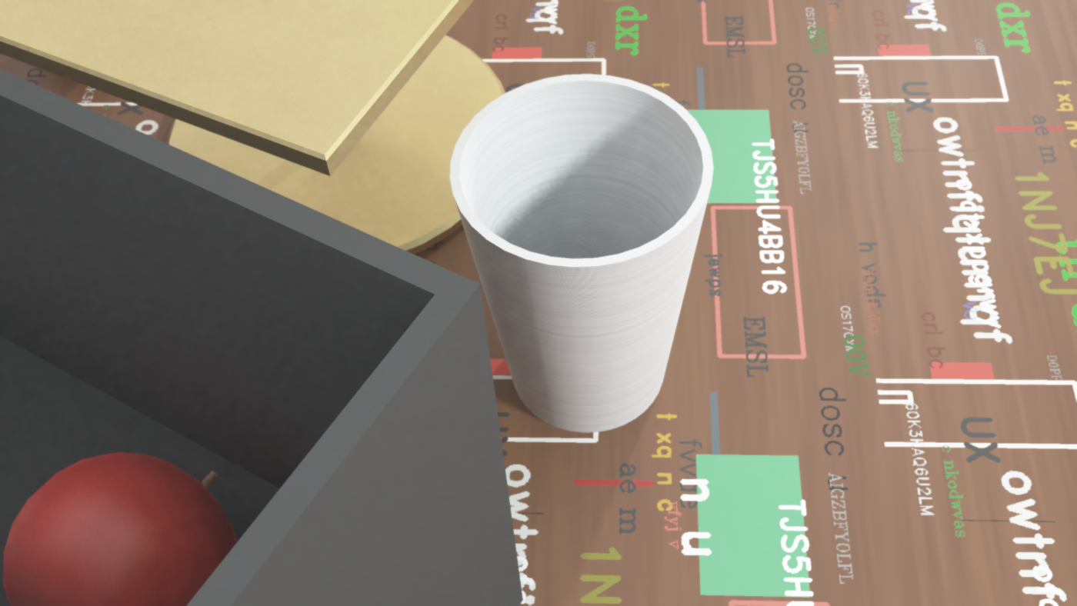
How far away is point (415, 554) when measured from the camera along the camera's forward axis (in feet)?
1.110

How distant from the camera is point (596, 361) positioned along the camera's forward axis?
0.435 m

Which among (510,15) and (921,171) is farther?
(510,15)

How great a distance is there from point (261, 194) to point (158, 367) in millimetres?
140

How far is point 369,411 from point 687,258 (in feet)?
0.513

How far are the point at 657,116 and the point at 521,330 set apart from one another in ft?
0.270

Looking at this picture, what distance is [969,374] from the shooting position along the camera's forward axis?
1.600 ft

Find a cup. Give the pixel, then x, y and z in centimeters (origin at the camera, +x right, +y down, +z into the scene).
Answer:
[577,203], at (1.4, -3.5, 47.1)

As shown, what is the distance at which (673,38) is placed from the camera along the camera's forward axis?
60.6 cm

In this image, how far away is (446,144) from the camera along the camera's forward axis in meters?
0.561

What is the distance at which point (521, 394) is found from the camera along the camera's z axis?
482 mm

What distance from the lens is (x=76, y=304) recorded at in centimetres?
44.3

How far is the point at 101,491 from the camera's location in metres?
0.391

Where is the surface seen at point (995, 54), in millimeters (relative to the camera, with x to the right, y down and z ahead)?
(203, -110, 589)

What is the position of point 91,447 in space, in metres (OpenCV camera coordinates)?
(-0.163, 0.053, 0.484)

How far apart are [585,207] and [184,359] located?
0.486 feet

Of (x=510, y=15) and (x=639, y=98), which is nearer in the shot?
(x=639, y=98)

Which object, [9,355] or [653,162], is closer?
[653,162]
